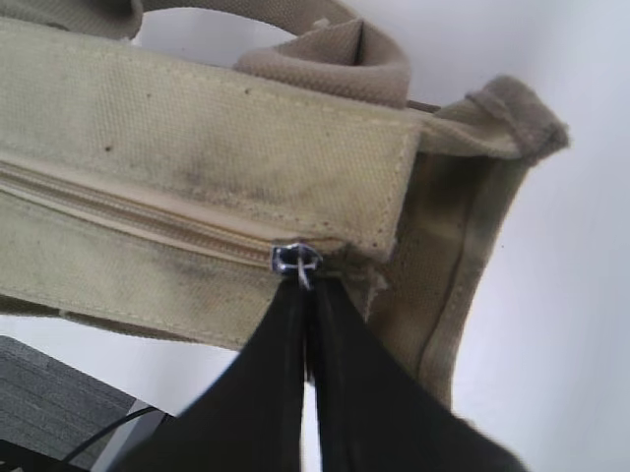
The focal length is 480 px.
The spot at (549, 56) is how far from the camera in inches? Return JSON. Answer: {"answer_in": 10.6}
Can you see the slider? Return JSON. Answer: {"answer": true}
